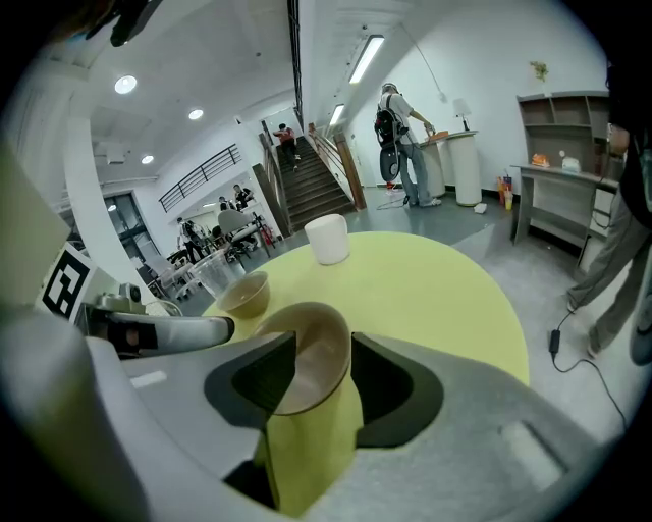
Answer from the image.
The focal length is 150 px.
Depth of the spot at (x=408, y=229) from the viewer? 1.31 m
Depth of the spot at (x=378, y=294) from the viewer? 0.22 m
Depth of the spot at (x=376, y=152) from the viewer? 3.34 m
